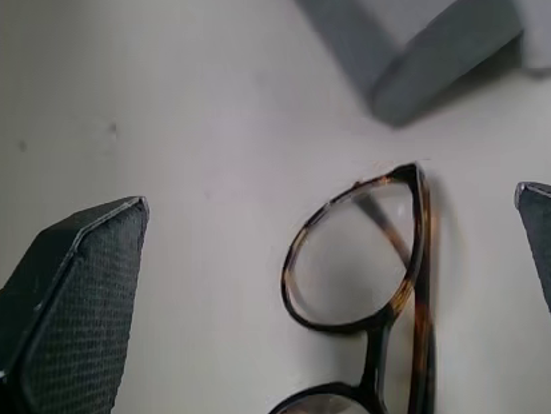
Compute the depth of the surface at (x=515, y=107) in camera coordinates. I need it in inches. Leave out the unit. 7.2
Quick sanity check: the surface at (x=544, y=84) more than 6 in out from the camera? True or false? True.
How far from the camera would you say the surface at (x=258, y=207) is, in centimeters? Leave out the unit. 17.8
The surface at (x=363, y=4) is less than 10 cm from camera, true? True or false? False.
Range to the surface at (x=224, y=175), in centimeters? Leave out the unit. 18.6
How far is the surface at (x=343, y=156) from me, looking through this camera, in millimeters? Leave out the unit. 184
